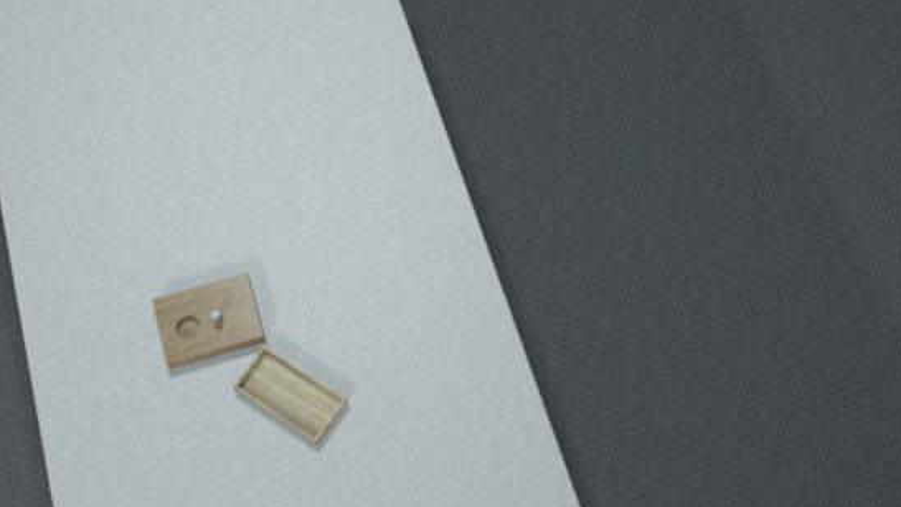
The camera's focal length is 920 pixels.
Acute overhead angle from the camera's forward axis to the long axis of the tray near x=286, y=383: 59 deg
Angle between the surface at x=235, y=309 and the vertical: 90 deg
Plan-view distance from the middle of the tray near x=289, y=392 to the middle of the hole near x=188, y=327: 14cm
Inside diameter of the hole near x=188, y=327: 3cm
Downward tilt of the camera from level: 67 deg
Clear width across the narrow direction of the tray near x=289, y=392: 5cm
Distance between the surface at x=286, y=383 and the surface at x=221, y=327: 10cm
